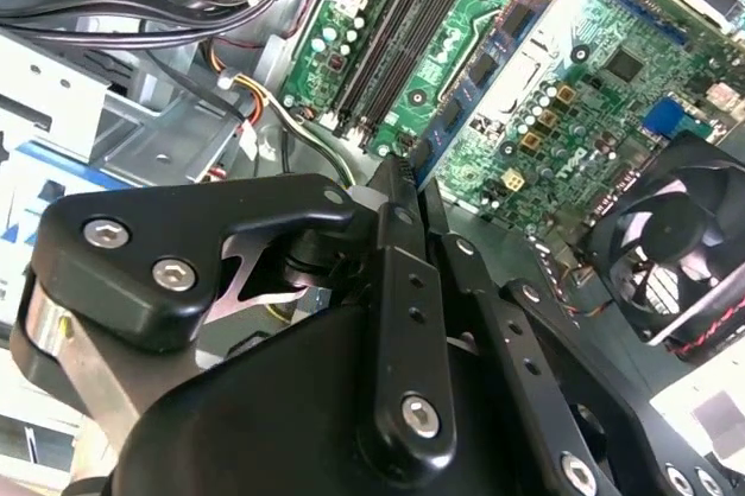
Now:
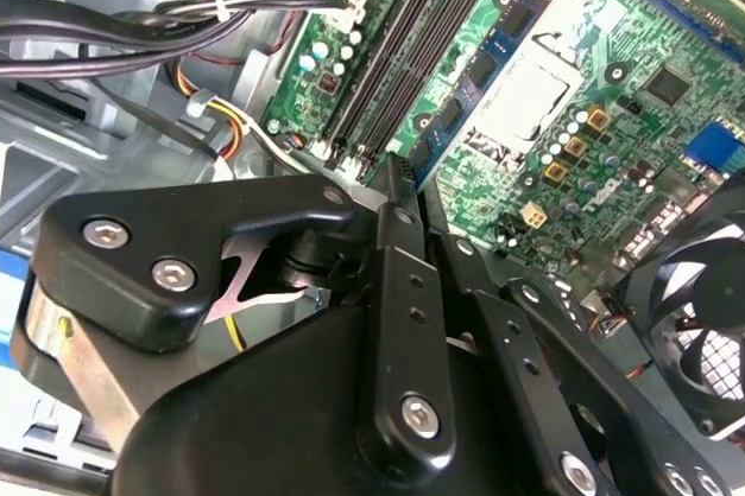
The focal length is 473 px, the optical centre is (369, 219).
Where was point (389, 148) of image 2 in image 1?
[387, 120]
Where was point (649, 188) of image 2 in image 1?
[612, 154]
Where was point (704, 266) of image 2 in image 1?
[651, 214]
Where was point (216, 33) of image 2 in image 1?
[246, 16]
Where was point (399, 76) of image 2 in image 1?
[396, 56]
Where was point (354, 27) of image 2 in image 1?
[358, 14]
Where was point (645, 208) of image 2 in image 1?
[611, 174]
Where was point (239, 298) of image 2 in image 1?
on the gripper
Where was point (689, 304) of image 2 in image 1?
[639, 246]
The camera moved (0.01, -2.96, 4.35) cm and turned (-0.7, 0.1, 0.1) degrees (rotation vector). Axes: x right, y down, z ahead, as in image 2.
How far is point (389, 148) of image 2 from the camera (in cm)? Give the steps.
In image 1: (387, 120)
Lens distortion: small
Corrected for the turn = (387, 120) rotated by (0.7, -0.1, -0.1) degrees = (386, 114)
Disparity in y = 114 - 148 = -34 px
Pixels from centre = 114 - 219 = -105 px
Depth = (focal length * move down - pixels from centre * move ahead) / disparity = (473 * (-2.96) - (-105) * 4.35) / (-34) = (-1400.08 - (-456.75)) / (-34) = -943.33 / (-34) = 27.7 cm
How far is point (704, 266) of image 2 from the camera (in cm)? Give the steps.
In image 1: (651, 214)
Lens distortion: small
Corrected for the turn = (651, 214) rotated by (0.7, -0.1, -0.1) degrees = (650, 208)
Disparity in y = 208 - 266 = -58 px
Pixels from centre = 208 - 219 = -11 px
Depth = (focal length * move down - pixels from centre * move ahead) / disparity = (473 * (-2.96) - (-11) * 4.35) / (-58) = (-1400.08 - (-47.85)) / (-58) = -1352.23 / (-58) = 23.3 cm
